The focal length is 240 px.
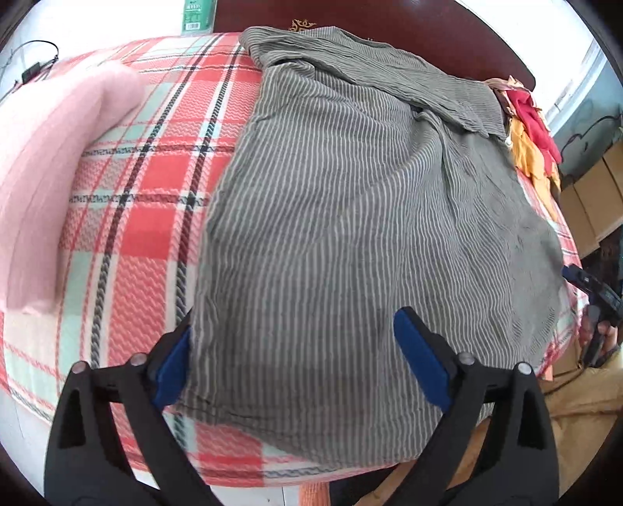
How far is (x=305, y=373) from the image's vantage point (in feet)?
0.339

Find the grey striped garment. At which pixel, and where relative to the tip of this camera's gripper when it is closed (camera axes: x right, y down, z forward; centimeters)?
(351, 218), offset (2.5, -5.4, 0.2)

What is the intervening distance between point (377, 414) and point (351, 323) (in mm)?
54

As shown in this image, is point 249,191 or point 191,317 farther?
point 249,191

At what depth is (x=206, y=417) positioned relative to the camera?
0.264 feet

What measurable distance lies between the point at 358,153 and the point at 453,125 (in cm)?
19.2

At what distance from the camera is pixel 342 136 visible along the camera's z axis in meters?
0.166

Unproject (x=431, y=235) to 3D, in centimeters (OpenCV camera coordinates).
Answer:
(8.8, -1.1, 15.2)

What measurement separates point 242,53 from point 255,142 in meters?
0.193

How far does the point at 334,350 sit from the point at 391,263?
0.195 ft

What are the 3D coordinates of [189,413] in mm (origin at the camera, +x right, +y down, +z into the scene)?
(-51, 71, 78)

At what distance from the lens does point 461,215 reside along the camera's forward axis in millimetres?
176

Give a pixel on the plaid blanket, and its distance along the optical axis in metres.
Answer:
[147, 183], 0.121 metres

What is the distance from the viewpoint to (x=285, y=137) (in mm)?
147

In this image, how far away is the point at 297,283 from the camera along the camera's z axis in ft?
0.376

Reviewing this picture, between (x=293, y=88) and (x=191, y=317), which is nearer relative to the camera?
(x=191, y=317)

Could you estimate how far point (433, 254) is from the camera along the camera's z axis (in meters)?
0.146

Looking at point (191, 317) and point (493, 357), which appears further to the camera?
point (493, 357)

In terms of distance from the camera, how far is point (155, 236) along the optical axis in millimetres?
111
